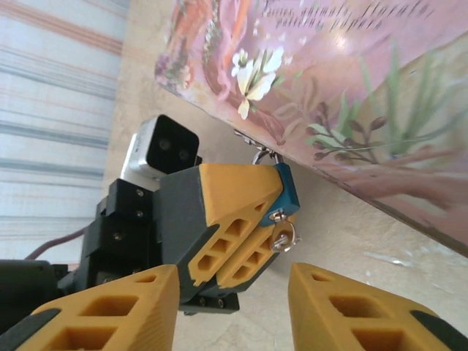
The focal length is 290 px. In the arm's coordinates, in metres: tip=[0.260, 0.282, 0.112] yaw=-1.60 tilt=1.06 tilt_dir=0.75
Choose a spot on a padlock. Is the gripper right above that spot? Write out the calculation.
Padlock: at (287, 196)
Spot straight below the gripper: (383, 259)
Gap right in the picture ≈ -0.012 m
Gap up in the picture ≈ 0.032 m
Picture right, in the arm's axes = (cos(yaw), sin(yaw)) = (cos(-1.60), sin(-1.60)) = (-0.029, -1.000)
Picture up, in the arm's axes = (-sin(yaw), cos(yaw)) = (1.000, -0.029)
Move = gap right × picture right + gap up × picture up = -0.012 × (-0.029, -1.000) + 0.032 × (1.000, -0.029) = (0.032, 0.011) m
Goal = tip + move = (0.260, 0.282) + (0.032, 0.011) = (0.292, 0.293) m
Length of the move = √(0.032² + 0.011²) = 0.034 m
Lined up (within 0.02 m)? 0.034 ≥ 0.02, so no
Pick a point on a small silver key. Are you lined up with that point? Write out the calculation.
Small silver key: at (283, 235)
Spot straight below the gripper: (383, 259)
Gap right in the picture ≈ -0.022 m
Gap up in the picture ≈ 0.013 m
Picture right, in the arm's axes = (cos(yaw), sin(yaw)) = (cos(-1.60), sin(-1.60)) = (-0.029, -1.000)
Picture up, in the arm's axes = (-sin(yaw), cos(yaw)) = (1.000, -0.029)
Move = gap right × picture right + gap up × picture up = -0.022 × (-0.029, -1.000) + 0.013 × (1.000, -0.029) = (0.014, 0.022) m
Goal = tip + move = (0.260, 0.282) + (0.014, 0.022) = (0.274, 0.304) m
Length of the move = √(0.014² + 0.022²) = 0.026 m
Lined up (within 0.02 m)? 0.026 ≥ 0.02, so no
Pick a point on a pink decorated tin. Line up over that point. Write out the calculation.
Pink decorated tin: at (351, 88)
Spot straight below the gripper: (383, 259)
Gap right in the picture ≈ 0.035 m, after correcting for the viewing angle (in raw pixels, the point is left of the landing spot)
Gap up in the picture ≈ 0.058 m
Picture right, in the arm's axes = (cos(yaw), sin(yaw)) = (cos(-1.60), sin(-1.60)) = (-0.029, -1.000)
Picture up, in the arm's axes = (-sin(yaw), cos(yaw)) = (1.000, -0.029)
Move = gap right × picture right + gap up × picture up = 0.035 × (-0.029, -1.000) + 0.058 × (1.000, -0.029) = (0.057, -0.037) m
Goal = tip + move = (0.260, 0.282) + (0.057, -0.037) = (0.317, 0.245) m
Length of the move = √(0.057² + (-0.037)²) = 0.068 m
Lined up before the move (within 0.02 m)? 0.068 ≥ 0.02, so no
